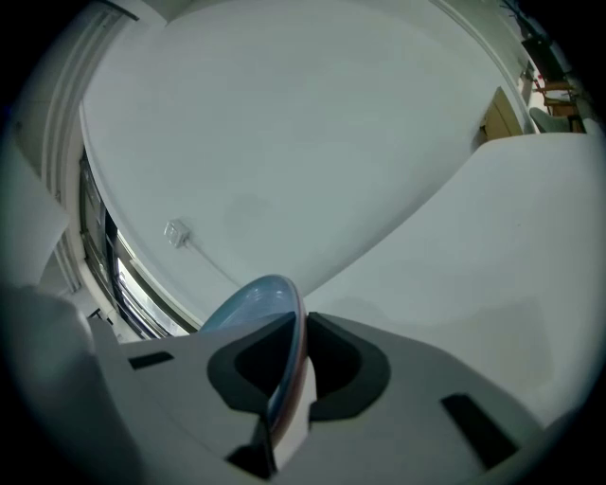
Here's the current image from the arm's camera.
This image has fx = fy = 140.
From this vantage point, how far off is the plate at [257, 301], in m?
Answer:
~0.164 meters.
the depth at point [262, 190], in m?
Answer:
~0.401 meters.
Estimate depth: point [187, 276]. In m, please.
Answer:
~0.531 meters.
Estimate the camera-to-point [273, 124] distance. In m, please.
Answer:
~0.333 meters.
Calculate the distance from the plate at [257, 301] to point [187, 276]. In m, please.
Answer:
~0.608 meters.
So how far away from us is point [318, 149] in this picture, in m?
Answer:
~0.354 meters.
